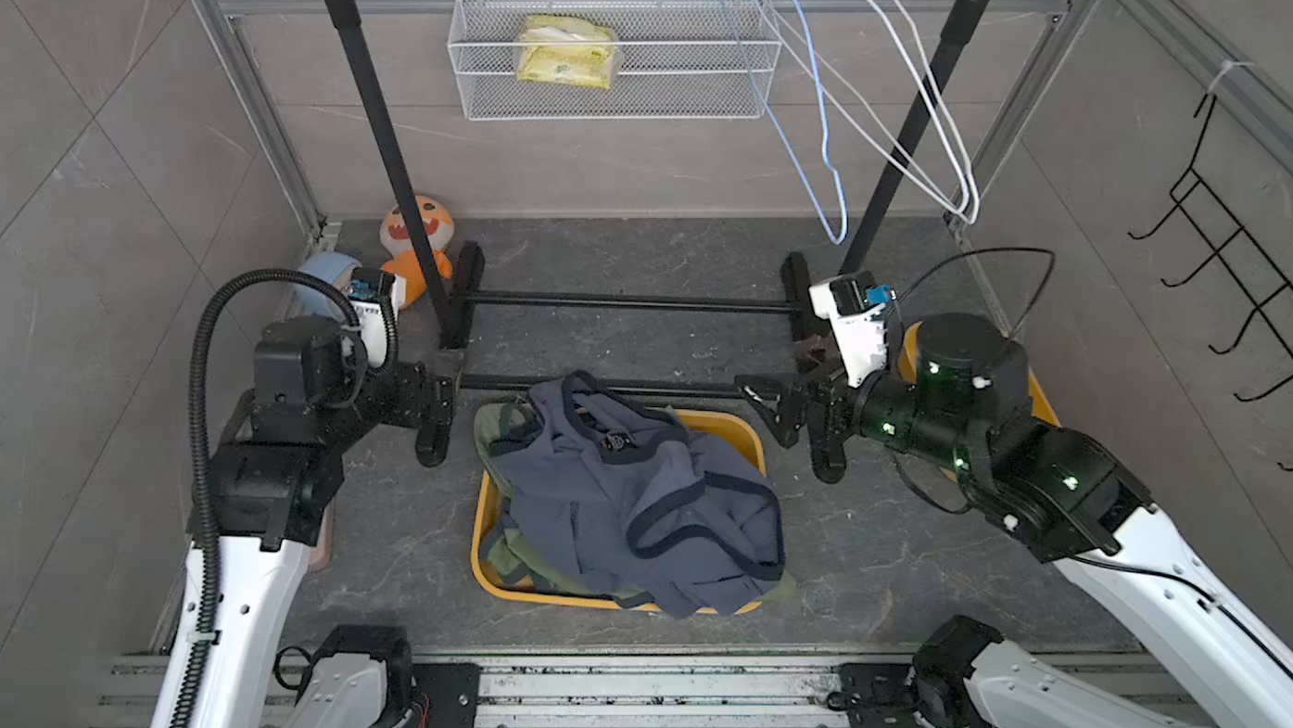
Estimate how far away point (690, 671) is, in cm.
78.5
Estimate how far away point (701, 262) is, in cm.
116.6
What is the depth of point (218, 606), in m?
0.420
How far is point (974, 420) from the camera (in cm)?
48.7
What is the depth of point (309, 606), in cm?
82.2
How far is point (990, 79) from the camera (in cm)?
105.4
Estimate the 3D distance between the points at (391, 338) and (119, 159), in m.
0.487
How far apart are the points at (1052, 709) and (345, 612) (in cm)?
73.6
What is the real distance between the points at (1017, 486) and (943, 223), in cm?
91.5
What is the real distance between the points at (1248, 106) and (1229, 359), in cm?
26.4
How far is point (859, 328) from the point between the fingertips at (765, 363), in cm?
12.1
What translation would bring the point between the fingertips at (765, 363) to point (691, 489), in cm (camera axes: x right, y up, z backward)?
-6.8, -13.5, -3.4
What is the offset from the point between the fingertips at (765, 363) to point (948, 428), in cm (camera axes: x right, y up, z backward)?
10.5, -3.1, 14.8
